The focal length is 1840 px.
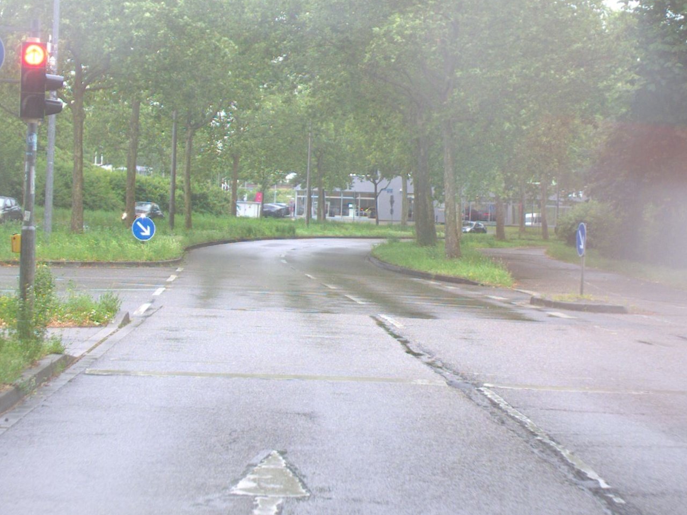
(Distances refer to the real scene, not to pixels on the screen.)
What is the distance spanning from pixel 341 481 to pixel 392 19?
43.7 m

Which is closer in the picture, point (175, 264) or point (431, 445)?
point (431, 445)

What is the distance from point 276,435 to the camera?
489 inches

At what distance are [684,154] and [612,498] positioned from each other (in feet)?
156

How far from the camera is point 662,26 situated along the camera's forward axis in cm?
5648

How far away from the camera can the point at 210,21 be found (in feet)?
186

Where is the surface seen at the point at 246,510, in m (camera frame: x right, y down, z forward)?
(-0.49, 1.27, 9.26)

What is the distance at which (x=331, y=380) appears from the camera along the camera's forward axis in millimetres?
16349

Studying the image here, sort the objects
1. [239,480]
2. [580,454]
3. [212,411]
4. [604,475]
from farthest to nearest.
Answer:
[212,411]
[580,454]
[604,475]
[239,480]

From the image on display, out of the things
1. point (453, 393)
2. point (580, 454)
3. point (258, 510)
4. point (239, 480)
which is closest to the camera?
point (258, 510)

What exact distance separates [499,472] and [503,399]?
4.55 meters

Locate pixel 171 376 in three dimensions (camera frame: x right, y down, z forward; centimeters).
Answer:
(-152, 105, 1629)

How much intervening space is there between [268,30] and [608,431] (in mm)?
43244

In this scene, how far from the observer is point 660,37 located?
55.8 meters

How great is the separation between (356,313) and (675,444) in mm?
14018

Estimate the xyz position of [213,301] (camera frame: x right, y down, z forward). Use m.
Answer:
(-2.01, 0.68, 28.54)

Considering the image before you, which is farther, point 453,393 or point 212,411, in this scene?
point 453,393

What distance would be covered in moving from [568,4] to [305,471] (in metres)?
47.7

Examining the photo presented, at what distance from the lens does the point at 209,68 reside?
192ft

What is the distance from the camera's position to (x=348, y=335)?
22.2 m

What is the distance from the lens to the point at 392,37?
55625 mm

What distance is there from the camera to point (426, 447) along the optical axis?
12035mm
